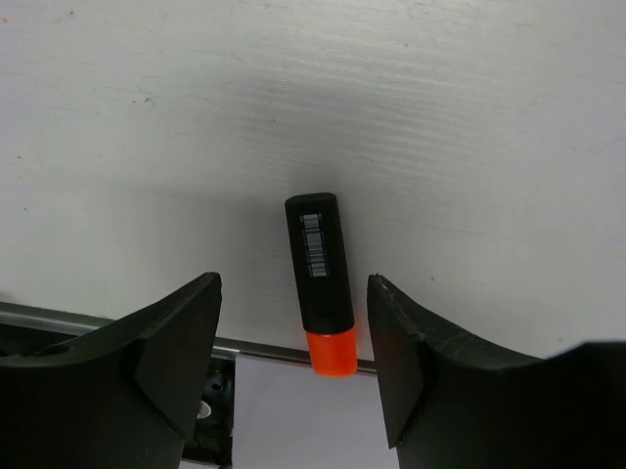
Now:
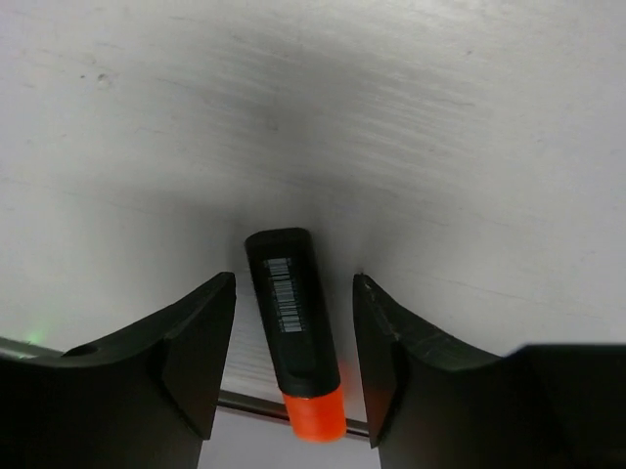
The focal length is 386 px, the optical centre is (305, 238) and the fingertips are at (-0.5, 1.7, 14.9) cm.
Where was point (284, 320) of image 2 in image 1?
[312, 266]
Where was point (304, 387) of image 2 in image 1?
[324, 325]
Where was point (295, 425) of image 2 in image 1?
[315, 360]
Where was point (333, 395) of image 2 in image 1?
[347, 334]
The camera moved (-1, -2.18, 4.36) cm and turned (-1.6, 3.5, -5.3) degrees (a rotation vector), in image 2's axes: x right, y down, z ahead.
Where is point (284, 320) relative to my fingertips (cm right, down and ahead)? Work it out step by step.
In image 1: (312, 266)
Lens distortion: small
With the camera's turn undone = (312, 266) rotated by (1.6, -3.5, 5.3) degrees = (286, 255)
Shift in y = 255 - 320 = -65 px
Pixels from centre = 255 - 238 = 17 px
Depth = (focal length * move down - pixels from centre * move ahead) / shift = (386 * (-2.18) - 17 * 4.36) / (-65) = (-841.48 - 74.12) / (-65) = -915.6 / (-65) = 14.1 cm
Right of the camera = (x - centre x) * depth / focal length = (284 - 305) * 14.1 / 386 = -0.8 cm
Down from the camera = (y - centre y) * depth / focal length = (320 - 238) * 14.1 / 386 = 3.0 cm
Offset = (right, down, depth) - fingertips = (-0.8, 3.0, 14.1) - (-0.5, 1.7, 14.9) = (-0.3, 1.3, -0.8) cm
Between the fingers? yes
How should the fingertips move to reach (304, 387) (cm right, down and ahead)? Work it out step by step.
In image 1: (324, 325)
Lens distortion: small
With the camera's turn undone = (324, 325) rotated by (1.6, -3.5, 5.3) degrees = (293, 314)
Shift in y = 314 - 387 = -73 px
Pixels from centre = 314 - 238 = 76 px
Depth = (focal length * move down - pixels from centre * move ahead) / shift = (386 * (-2.18) - 76 * 4.36) / (-73) = (-841.48 - 331.36) / (-73) = -1172.84 / (-73) = 16.1 cm
Right of the camera = (x - centre x) * depth / focal length = (304 - 305) * 16.1 / 386 = 0.0 cm
Down from the camera = (y - centre y) * depth / focal length = (387 - 238) * 16.1 / 386 = 6.2 cm
Offset = (right, down, depth) - fingertips = (0.0, 6.2, 16.1) - (-0.5, 1.7, 14.9) = (0.5, 4.5, 1.2) cm
Between the fingers? no
